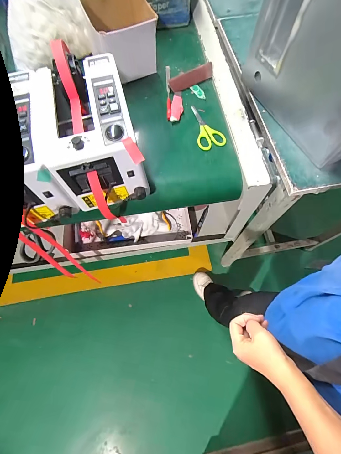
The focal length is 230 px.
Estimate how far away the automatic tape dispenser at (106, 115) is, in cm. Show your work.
Edges: (56, 39), (111, 219)
Actual size across the view ~ 32.6 cm
Apparent size = sqrt((111 - 56)**2 + (219 - 39)**2) = 188 px
Depth = focal length * actual size / apparent size = 230 * 32.6 / 188 = 39.9 cm
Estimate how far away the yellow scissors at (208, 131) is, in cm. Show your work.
Edges: (191, 107), (226, 141)
Actual size across the view ~ 11.0 cm
Apparent size = sqrt((226 - 191)**2 + (141 - 107)**2) = 49 px
Depth = focal length * actual size / apparent size = 230 * 11.0 / 49 = 51.6 cm
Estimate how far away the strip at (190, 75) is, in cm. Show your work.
Edges: (169, 87), (212, 68)
Actual size across the view ~ 11.4 cm
Apparent size = sqrt((212 - 169)**2 + (87 - 68)**2) = 47 px
Depth = focal length * actual size / apparent size = 230 * 11.4 / 47 = 55.8 cm
